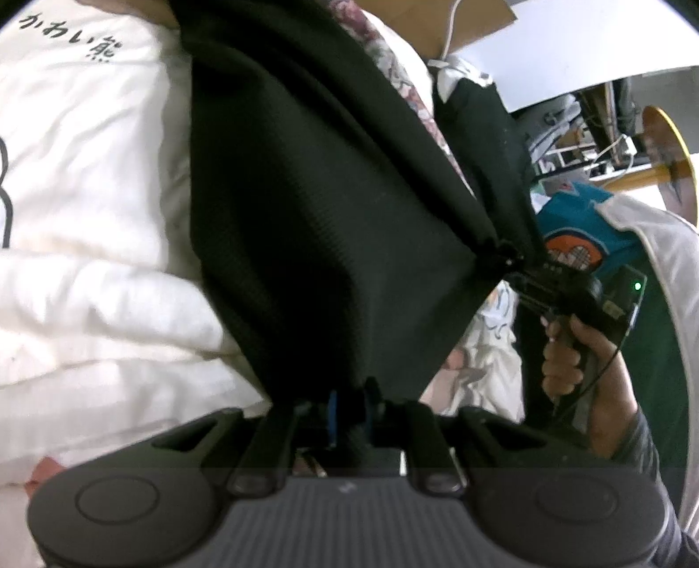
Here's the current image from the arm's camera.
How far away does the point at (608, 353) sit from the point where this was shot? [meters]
0.254 m
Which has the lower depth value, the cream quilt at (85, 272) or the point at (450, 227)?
the cream quilt at (85, 272)
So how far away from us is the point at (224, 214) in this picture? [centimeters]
14.9 cm
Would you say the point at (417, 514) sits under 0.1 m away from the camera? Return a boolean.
true
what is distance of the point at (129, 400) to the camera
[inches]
4.4 in
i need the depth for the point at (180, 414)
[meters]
0.127 m
